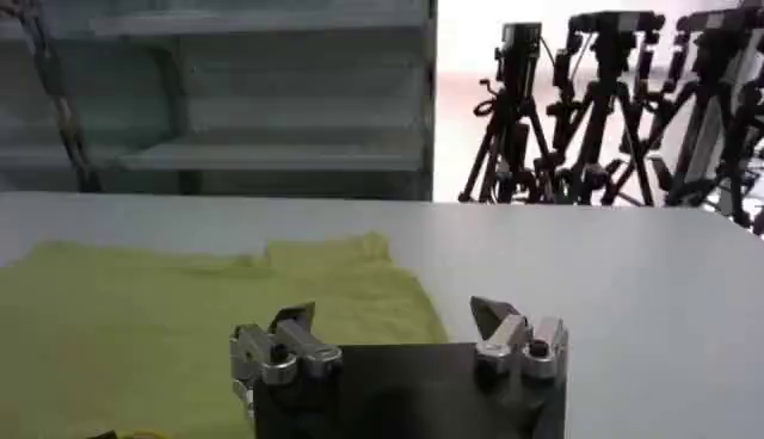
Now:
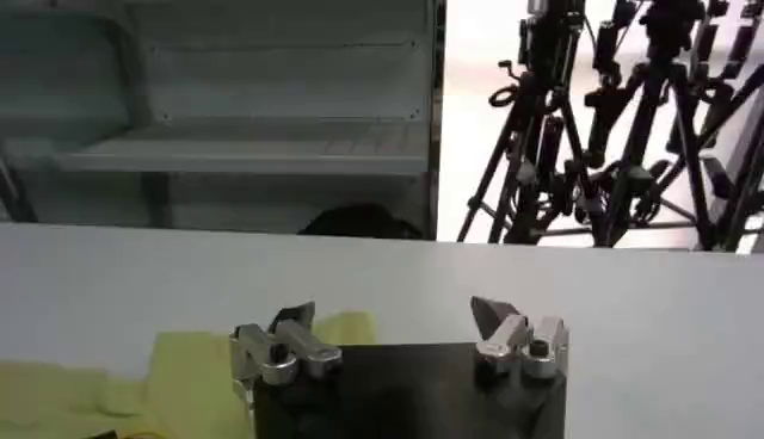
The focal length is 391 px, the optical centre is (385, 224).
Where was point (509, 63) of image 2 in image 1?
[487, 81]
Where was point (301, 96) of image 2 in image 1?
[317, 108]
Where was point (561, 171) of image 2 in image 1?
[530, 167]
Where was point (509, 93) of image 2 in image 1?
[489, 105]
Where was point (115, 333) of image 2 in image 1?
[241, 243]
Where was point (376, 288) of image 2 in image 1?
[389, 223]
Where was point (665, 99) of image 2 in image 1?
[612, 109]
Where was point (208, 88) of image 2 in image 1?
[238, 102]
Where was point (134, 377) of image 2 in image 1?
[261, 259]
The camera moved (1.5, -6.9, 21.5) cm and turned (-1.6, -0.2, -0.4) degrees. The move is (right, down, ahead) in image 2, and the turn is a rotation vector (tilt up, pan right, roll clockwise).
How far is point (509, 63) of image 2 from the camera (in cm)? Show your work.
Same point in image 1: (487, 81)
Lens distortion: small
Without the rotation = (487, 81) rotated by (1.6, 0.2, 0.4) degrees = (491, 69)
Parallax in x = 491 − 509 = -18 px
Pixels from centre = 491 − 385 = 106 px
Depth = (focal length × move right − pixels from centre × move ahead) / parallax = (391 × 1.5 − 106 × 21.5) / (-18) = (586.5 − 2279) / (-18) = -1692.5 / (-18) = 94.0 cm
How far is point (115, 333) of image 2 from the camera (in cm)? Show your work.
Same point in image 1: (241, 243)
Lens distortion: small
Without the rotation = (241, 243) rotated by (1.6, 0.2, 0.4) degrees = (243, 231)
Parallax in x = 243 − 115 = 128 px
Pixels from centre = 243 − 385 = -142 px
Depth = (focal length × move right − pixels from centre × move ahead) / parallax = (391 × 1.5 − (-142) × 21.5) / 128 = (586.5 − (-3053)) / 128 = 3639.5 / 128 = 28.4 cm
